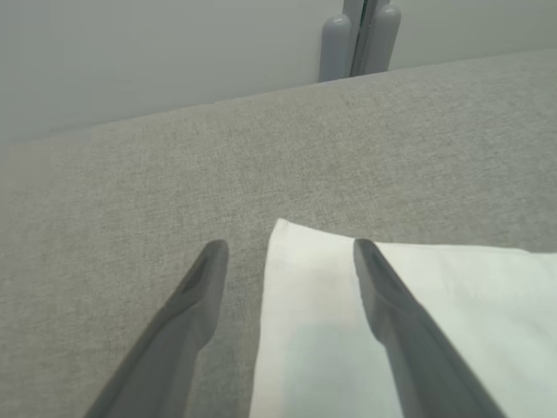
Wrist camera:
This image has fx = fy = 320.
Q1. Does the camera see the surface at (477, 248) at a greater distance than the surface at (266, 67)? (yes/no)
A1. no

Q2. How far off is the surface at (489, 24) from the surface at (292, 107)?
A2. Approximately 19.2 inches.

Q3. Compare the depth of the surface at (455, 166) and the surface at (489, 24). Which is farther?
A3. The more distant is the surface at (489, 24).

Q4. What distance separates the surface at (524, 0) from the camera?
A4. Somewhere near 16.9 inches.

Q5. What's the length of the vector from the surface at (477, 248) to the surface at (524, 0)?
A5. 20.5 inches

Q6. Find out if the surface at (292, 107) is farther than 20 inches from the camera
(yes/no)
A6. no

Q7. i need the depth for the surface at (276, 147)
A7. Roughly 6.1 inches from the viewpoint.

